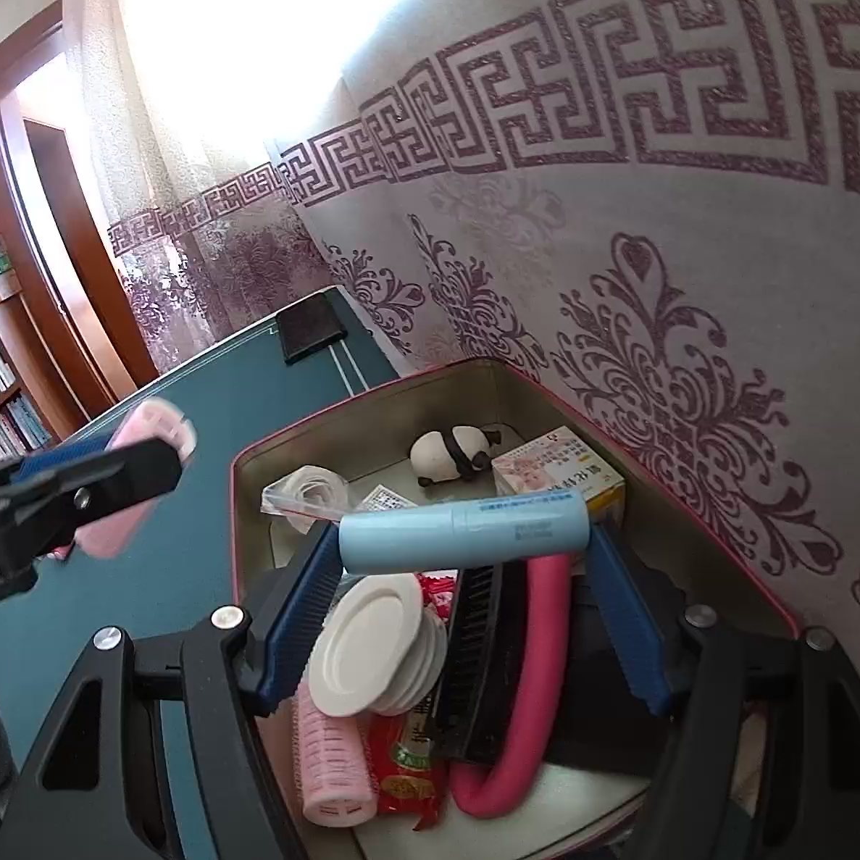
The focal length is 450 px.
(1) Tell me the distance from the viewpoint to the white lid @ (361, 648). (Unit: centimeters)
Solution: 15.1 cm
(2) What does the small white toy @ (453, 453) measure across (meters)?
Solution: 0.030 m
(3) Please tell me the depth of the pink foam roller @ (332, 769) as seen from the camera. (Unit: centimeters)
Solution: 10.7 cm
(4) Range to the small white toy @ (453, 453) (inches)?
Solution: 10.3 in
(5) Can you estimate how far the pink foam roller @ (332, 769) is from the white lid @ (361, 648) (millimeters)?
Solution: 52 mm
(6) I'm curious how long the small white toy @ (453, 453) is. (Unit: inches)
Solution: 1.9 in
